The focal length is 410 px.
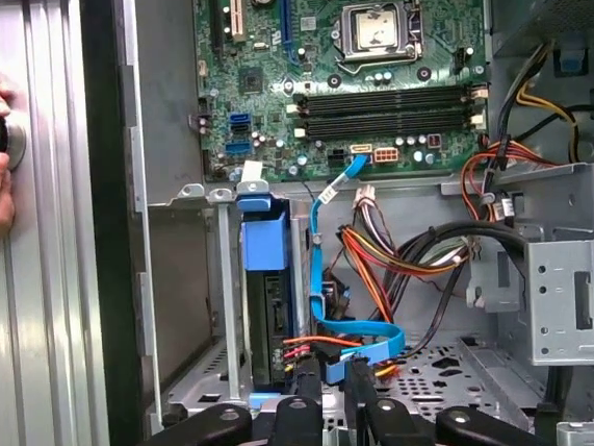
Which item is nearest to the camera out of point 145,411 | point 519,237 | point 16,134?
point 145,411

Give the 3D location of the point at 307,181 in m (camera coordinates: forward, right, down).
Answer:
(0.368, 0.009, -0.037)

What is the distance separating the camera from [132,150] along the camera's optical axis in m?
0.219

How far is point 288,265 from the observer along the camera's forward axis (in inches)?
9.18

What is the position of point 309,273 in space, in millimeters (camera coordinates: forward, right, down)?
(279, 8, 34)

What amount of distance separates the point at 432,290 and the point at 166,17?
317 millimetres

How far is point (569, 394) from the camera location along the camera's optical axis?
0.231m

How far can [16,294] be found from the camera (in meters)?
0.419

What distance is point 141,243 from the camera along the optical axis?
0.224 meters

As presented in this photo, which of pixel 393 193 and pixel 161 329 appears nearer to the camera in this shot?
pixel 161 329

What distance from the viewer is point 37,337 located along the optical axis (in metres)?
0.418

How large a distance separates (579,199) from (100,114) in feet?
0.841

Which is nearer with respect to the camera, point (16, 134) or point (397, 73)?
point (397, 73)

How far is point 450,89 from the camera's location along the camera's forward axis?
339 millimetres

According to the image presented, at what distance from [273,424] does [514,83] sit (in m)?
0.338

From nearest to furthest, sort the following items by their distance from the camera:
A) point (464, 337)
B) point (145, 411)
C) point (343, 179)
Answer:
1. point (145, 411)
2. point (343, 179)
3. point (464, 337)

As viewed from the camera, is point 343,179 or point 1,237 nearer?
point 343,179

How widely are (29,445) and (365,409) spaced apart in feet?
1.507

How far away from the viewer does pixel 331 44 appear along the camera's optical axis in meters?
0.356

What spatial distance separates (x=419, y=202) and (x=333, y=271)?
98 mm

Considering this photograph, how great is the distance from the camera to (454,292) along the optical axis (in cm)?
36.2

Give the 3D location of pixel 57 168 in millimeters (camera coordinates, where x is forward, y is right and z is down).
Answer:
(410, -239, -54)

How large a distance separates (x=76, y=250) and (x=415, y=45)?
37.2 cm
